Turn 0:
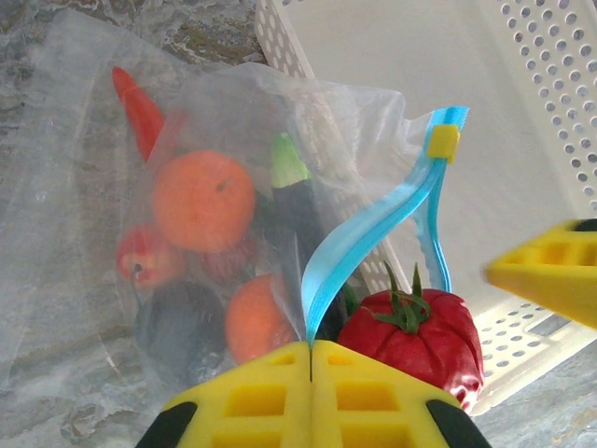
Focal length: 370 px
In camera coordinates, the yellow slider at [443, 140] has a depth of 14 centimetres.
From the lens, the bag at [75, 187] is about 26 centimetres away.
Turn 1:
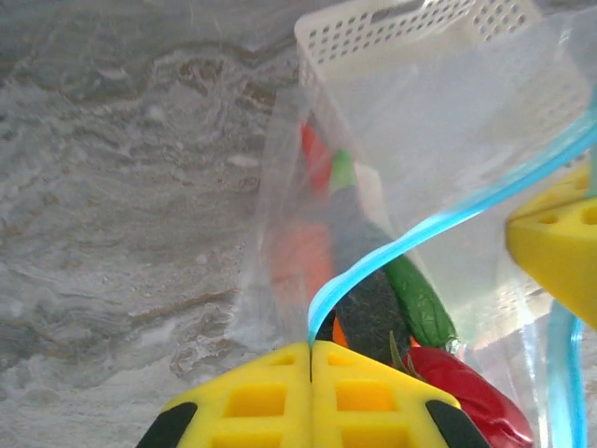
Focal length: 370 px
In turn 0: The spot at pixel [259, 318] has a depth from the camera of 22 centimetres.
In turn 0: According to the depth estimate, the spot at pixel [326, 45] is 32 centimetres from the camera.
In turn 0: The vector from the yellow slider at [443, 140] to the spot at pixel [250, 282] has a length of 15 centimetres.
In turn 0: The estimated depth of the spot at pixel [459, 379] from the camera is 16 centimetres.
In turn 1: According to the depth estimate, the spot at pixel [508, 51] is 45 centimetres from the camera.
